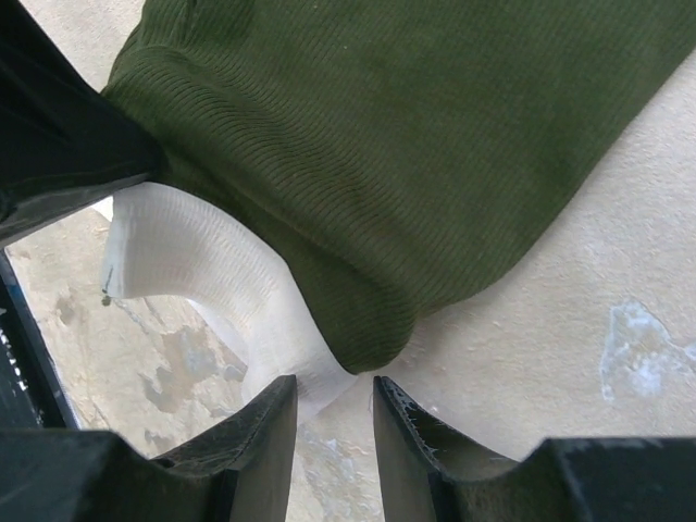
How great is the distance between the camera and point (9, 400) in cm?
24.6

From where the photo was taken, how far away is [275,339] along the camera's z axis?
160 millimetres

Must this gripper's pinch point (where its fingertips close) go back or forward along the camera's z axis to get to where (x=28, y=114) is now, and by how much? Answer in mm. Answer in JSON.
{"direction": "back", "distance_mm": 46}

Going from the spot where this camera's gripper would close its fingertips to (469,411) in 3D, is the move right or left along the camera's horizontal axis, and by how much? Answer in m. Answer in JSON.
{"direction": "right", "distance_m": 0.048}

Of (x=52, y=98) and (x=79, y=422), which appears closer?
(x=52, y=98)

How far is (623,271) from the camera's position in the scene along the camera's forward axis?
14.3 centimetres

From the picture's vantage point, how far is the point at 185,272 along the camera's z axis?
0.15 metres

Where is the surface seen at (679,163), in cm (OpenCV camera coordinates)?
(9.4, -2.8, 13.4)

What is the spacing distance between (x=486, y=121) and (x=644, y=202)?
2.03 inches

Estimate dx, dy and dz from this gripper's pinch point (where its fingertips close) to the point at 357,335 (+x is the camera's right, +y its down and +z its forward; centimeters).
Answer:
(0.8, -1.4, 0.7)

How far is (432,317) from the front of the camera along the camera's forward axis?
6.51 inches

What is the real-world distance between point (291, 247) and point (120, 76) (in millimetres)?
78

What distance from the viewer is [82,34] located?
0.20m

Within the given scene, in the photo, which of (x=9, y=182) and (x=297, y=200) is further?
(x=297, y=200)

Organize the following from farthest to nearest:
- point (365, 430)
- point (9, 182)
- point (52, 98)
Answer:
point (365, 430) → point (52, 98) → point (9, 182)

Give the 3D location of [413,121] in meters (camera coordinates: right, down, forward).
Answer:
(0.021, -0.044, 0.149)

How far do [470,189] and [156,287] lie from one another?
0.10 m

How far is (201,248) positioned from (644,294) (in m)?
0.14

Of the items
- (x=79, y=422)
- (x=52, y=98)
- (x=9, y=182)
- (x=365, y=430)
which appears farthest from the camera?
(x=79, y=422)

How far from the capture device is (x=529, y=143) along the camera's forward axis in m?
0.14

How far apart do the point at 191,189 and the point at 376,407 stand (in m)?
0.09

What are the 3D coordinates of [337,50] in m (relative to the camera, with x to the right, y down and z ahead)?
(-0.003, -0.068, 0.153)

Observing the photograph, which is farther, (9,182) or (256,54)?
(256,54)

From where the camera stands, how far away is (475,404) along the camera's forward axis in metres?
0.17

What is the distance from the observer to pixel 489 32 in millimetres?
141

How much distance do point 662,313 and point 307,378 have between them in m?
0.11

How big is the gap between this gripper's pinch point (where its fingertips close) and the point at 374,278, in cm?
3.5
